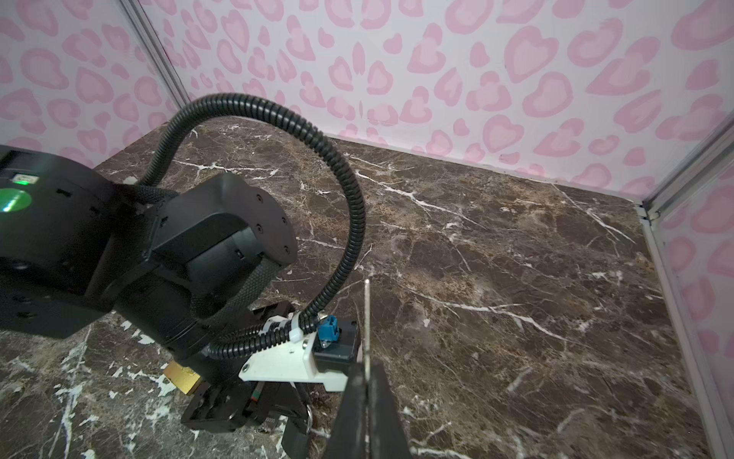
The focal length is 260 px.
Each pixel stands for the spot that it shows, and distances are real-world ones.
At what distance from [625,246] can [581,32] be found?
12.30 inches

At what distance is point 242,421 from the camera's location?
0.186 meters

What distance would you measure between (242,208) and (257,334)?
9.3cm

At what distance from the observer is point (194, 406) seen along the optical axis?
8.19 inches

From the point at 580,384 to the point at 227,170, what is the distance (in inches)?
27.22

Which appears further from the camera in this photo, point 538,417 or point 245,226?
point 538,417

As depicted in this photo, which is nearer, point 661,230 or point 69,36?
point 661,230

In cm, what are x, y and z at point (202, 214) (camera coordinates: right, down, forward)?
(-8.9, -0.8, 14.0)

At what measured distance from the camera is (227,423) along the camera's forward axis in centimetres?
18.4

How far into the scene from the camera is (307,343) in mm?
186

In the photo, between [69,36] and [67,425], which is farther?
[69,36]

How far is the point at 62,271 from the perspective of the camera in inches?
4.67

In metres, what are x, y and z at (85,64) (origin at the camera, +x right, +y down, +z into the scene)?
(-0.657, -0.364, 0.603)

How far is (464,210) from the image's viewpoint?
1.536ft

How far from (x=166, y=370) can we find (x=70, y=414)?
11.7 cm

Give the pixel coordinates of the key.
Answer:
(367, 318)

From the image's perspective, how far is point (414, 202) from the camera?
1.597ft

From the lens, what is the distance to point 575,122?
45.4 centimetres
